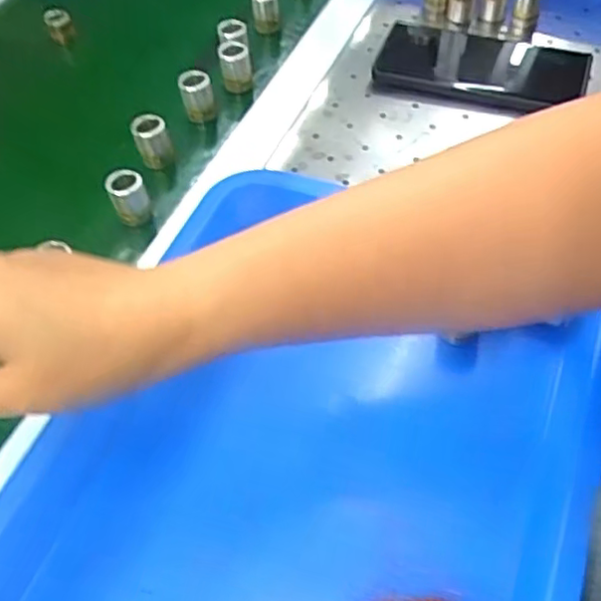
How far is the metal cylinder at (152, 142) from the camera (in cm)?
45.8
